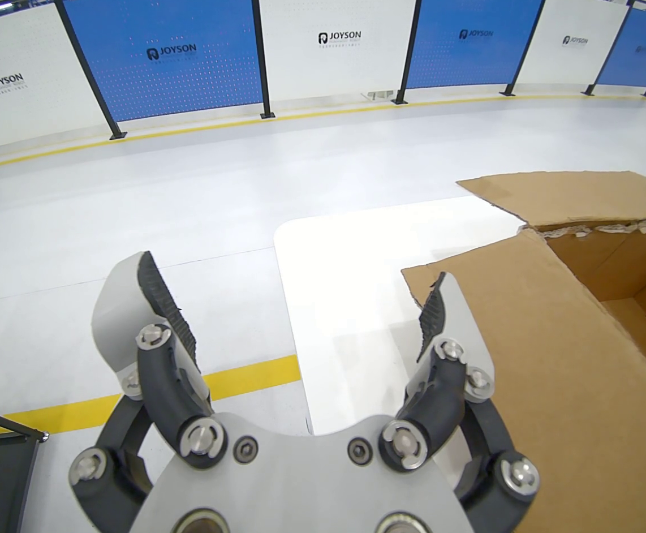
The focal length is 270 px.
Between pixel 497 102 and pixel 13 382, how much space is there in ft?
14.701

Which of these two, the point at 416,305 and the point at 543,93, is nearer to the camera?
the point at 416,305

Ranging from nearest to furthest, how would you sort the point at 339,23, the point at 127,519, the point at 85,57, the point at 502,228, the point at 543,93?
the point at 127,519 → the point at 502,228 → the point at 85,57 → the point at 339,23 → the point at 543,93

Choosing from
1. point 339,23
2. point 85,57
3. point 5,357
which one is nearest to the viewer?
point 5,357

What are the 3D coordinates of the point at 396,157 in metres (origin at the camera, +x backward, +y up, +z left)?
(-2.102, 0.838, -0.565)

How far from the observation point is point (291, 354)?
40.55 inches

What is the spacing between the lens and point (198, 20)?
1924mm

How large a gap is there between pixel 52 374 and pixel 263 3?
2.800m

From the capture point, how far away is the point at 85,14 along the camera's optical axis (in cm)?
163.8

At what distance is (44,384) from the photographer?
874 millimetres

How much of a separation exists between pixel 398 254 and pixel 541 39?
425.1 cm

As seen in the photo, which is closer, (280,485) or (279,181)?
(280,485)

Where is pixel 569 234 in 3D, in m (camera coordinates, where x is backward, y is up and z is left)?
(-0.231, 0.027, -0.205)

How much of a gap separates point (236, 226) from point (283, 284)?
4.020ft

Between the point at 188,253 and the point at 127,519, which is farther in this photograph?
the point at 188,253

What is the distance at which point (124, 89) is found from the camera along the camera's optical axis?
6.736 feet

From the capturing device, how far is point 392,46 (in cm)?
249.2

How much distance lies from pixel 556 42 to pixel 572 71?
1.851ft

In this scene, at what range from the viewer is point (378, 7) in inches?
88.27

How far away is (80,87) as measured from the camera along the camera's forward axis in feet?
6.344

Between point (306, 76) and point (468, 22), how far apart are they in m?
1.673

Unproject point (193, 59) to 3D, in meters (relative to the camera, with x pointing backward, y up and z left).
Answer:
(-2.086, 1.744, 1.077)

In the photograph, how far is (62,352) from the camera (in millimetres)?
959
